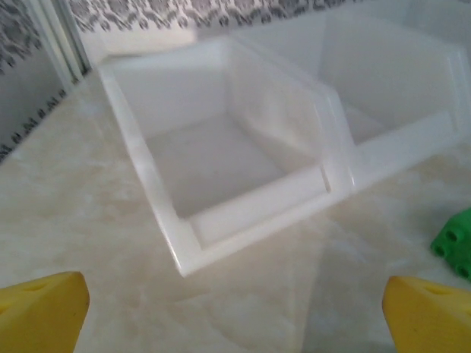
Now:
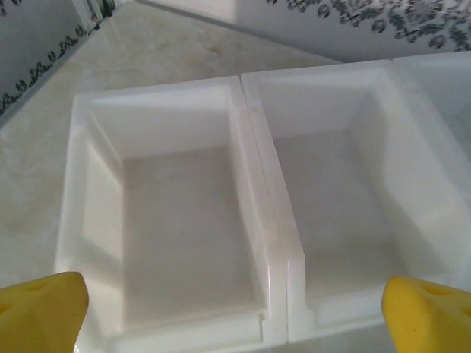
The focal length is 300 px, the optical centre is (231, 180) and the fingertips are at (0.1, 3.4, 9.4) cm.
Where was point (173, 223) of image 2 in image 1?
[205, 168]
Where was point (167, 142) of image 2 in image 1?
[176, 113]
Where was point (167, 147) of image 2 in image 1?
[176, 120]
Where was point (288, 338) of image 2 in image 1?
[351, 182]
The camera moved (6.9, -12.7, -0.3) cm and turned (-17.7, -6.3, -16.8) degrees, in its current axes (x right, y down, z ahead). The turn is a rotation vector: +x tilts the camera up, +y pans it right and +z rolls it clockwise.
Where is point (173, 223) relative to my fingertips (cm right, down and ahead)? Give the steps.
In image 1: (205, 168)
Lens distortion: small
Corrected for the turn = (205, 168) rotated by (17.7, 6.3, 16.8) degrees = (256, 70)
Shift in y = 70 - 223 = -153 px
Pixels from centre = 70 - 180 = -110 px
Depth = (focal length · move down - pixels from centre · move ahead) / shift = (300 · (-12.7) - (-110) · (-0.3)) / (-153) = (-3810 - 33) / (-153) = -3843 / (-153) = 25.1 cm
Right of the camera = (x - centre x) · depth / focal length = (173 - 231) · 25.1 / 300 = -4.9 cm
Down from the camera = (y - centre y) · depth / focal length = (223 - 180) · 25.1 / 300 = 3.6 cm
Offset = (right, down, depth) - fingertips = (-4.9, 3.6, 25.1) - (0.1, 3.4, 9.4) = (-5.0, 0.2, 15.7) cm
Between the fingers? no
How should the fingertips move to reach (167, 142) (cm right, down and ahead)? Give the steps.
In image 1: (176, 113)
Lens distortion: small
Corrected for the turn = (176, 113) rotated by (17.7, 6.3, 16.8) degrees = (243, -3)
Shift in y = -3 - 142 = -145 px
Pixels from centre = -3 - 180 = -183 px
Depth = (focal length · move down - pixels from centre · move ahead) / shift = (300 · (-12.7) - (-183) · (-0.3)) / (-145) = (-3810 - 54.9) / (-145) = -3864.9 / (-145) = 26.7 cm
Right of the camera = (x - centre x) · depth / focal length = (167 - 231) · 26.7 / 300 = -5.7 cm
Down from the camera = (y - centre y) · depth / focal length = (142 - 180) · 26.7 / 300 = -3.4 cm
Offset = (right, down, depth) - fingertips = (-5.7, -3.4, 26.7) - (0.1, 3.4, 9.4) = (-5.8, -6.8, 17.3) cm
Between the fingers? no
